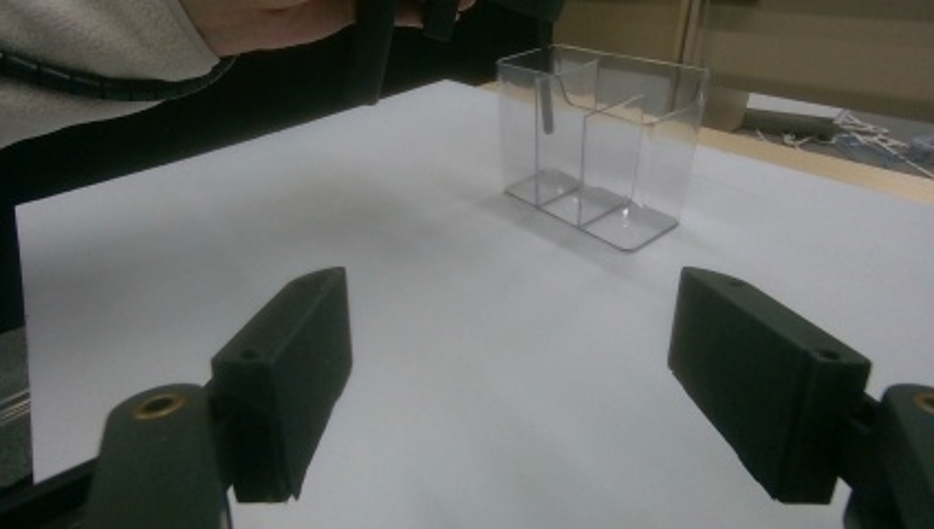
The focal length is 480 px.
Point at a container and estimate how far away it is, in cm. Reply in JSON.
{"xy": [600, 144], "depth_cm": 28.6}
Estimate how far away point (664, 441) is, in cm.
20.0
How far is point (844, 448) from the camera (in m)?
0.067
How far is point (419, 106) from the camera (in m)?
0.573
